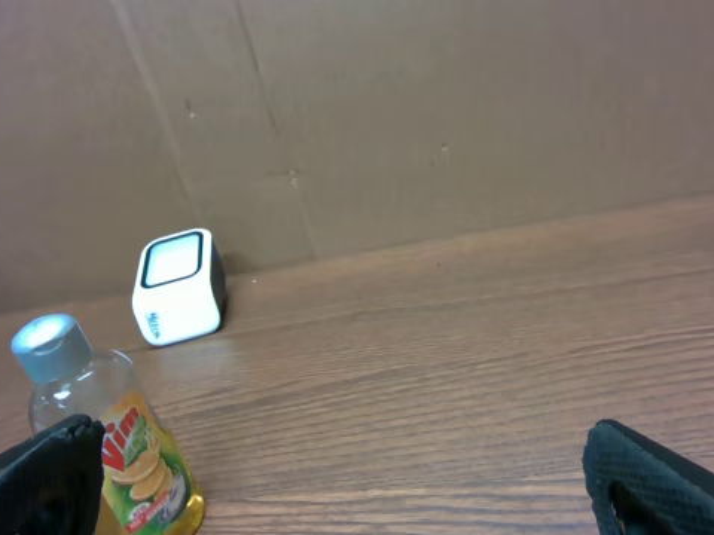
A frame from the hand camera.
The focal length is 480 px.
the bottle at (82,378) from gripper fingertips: 0.218m.
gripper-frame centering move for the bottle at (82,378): Left 0.146m and down 0.090m.
